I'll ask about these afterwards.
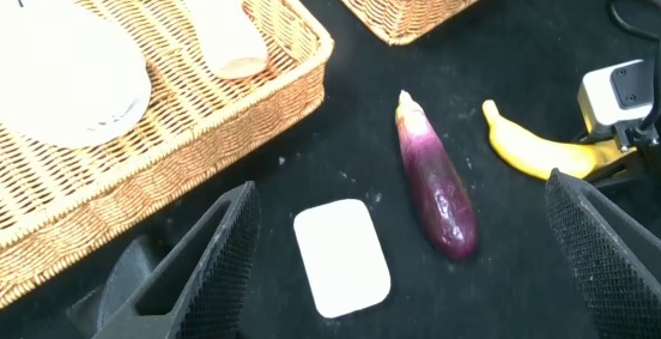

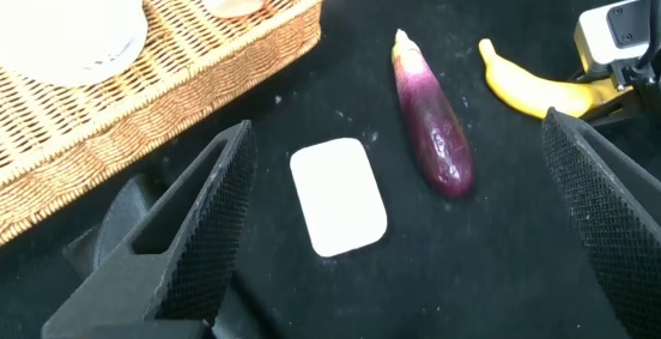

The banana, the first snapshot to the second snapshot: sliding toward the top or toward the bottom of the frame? toward the top
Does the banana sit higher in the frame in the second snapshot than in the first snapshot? yes
